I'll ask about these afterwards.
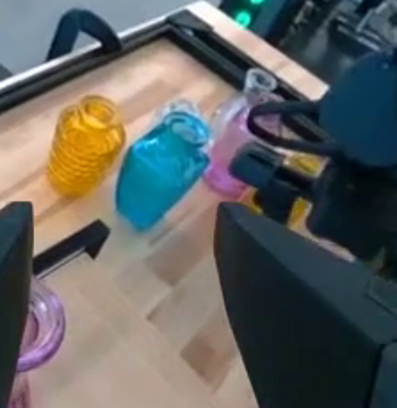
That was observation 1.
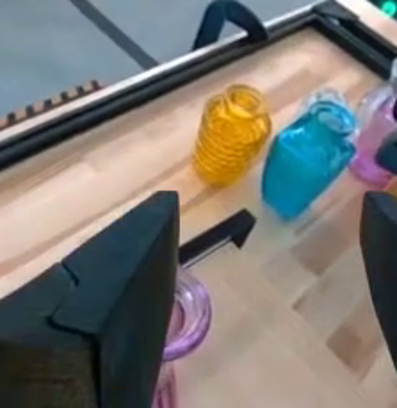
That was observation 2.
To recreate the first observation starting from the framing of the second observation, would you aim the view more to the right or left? right
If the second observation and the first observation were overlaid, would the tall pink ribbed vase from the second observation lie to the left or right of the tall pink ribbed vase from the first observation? right
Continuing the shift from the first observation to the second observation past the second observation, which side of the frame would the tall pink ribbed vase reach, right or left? right
